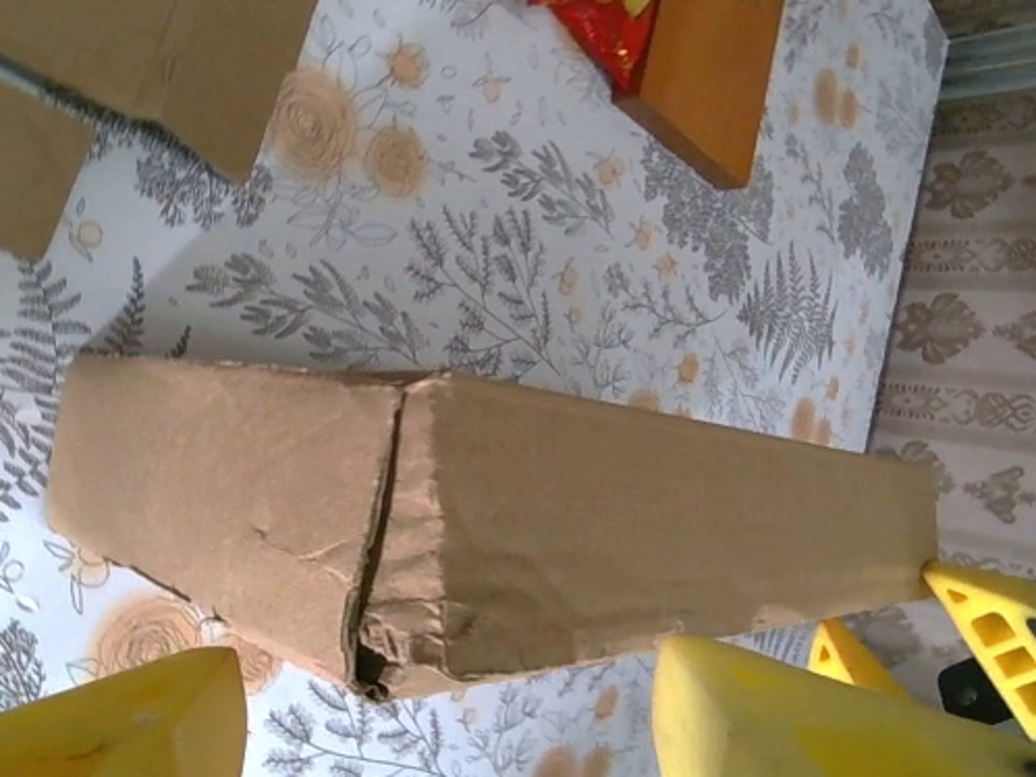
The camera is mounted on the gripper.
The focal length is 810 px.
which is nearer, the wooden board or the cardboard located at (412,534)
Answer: the cardboard
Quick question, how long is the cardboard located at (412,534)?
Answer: 29.7 cm
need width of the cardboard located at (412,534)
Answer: 4.8 cm
